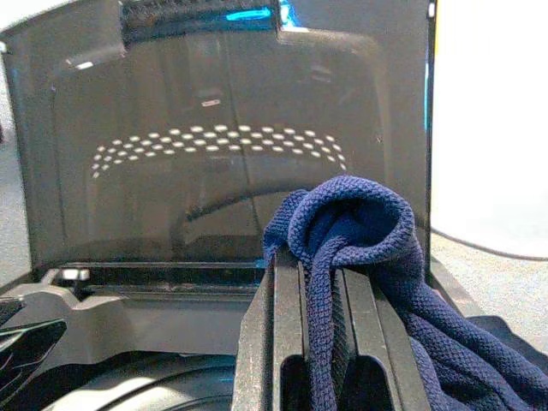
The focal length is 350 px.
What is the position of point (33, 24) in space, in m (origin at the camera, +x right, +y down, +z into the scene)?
(-0.244, -0.179, 0.351)

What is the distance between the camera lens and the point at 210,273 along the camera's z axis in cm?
35.7

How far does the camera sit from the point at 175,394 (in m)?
0.40

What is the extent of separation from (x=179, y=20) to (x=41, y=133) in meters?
0.19

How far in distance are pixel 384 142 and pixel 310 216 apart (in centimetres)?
25.6

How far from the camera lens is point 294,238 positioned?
8.5 cm

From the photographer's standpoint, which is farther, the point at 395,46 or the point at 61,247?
the point at 61,247

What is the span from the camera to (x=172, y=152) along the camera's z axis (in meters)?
0.35

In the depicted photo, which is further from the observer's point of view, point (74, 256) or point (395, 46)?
point (74, 256)

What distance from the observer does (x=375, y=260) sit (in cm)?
8.1

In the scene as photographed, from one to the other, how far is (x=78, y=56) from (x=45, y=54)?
3.6 cm

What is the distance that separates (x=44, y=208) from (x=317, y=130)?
306mm

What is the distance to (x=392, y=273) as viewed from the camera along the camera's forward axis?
0.09 metres

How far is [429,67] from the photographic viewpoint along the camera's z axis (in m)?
0.30

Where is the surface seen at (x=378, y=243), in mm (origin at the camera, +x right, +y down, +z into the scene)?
(25, 10, 85)

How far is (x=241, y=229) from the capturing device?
0.35m

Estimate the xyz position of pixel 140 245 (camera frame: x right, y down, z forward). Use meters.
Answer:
(-0.144, 0.047, 0.374)

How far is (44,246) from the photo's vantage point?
38.3 centimetres

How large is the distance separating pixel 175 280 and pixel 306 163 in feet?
0.60

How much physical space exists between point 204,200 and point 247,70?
0.13 meters
